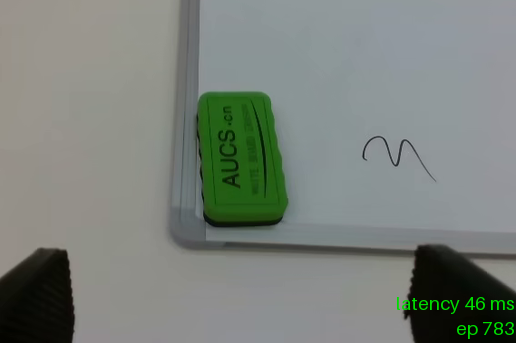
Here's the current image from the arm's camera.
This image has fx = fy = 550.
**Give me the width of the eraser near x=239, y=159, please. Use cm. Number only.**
5.9

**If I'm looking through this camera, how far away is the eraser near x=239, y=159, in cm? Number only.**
40.2

